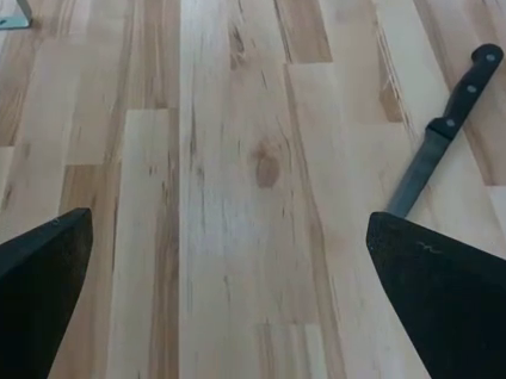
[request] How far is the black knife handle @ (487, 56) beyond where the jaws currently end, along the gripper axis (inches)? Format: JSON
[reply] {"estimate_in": 9.2}
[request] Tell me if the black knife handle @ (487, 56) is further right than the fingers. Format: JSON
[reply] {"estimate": true}
